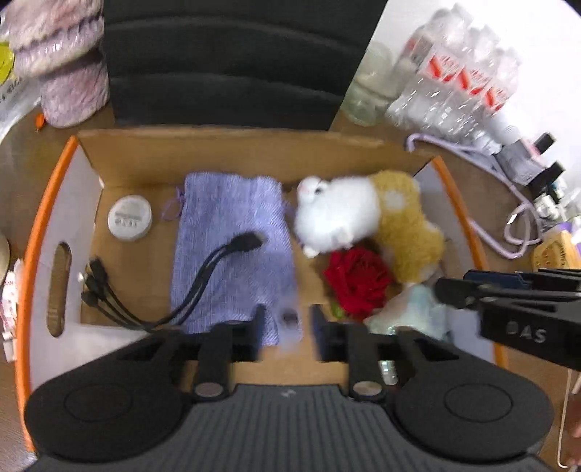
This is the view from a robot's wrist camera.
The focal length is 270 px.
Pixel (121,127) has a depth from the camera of 0.251 m.
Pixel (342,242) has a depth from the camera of 0.203 m.
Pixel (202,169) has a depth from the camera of 0.214 m.
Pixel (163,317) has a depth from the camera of 0.177 m.
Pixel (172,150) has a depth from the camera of 0.191 m.
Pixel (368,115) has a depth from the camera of 0.334 m.
